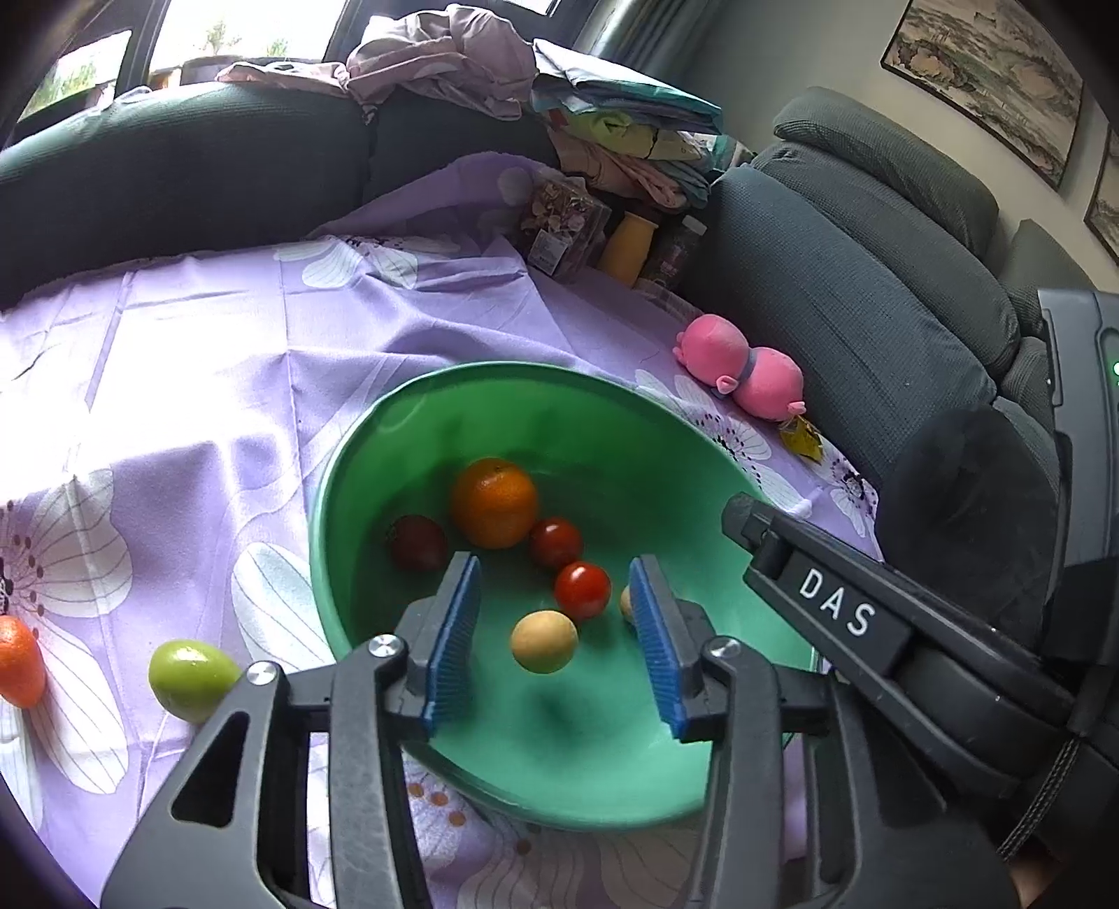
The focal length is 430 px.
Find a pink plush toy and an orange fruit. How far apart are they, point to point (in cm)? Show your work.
Pink plush toy: at (759, 380), depth ≈ 47.2 cm
Orange fruit: at (495, 503), depth ≈ 19.5 cm
Offset in the image plane ≈ 29.2 cm
Depth offset = 47.2 - 19.5 = 27.7 cm
Distance = sqrt(offset in the image plane^2 + depth offset^2) = sqrt(29.2^2 + 27.7^2) = 40.2 cm
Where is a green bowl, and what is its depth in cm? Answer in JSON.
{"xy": [573, 749], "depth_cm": 15.4}
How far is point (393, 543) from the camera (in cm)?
17.7
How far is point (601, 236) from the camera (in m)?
0.625
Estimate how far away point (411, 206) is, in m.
0.433
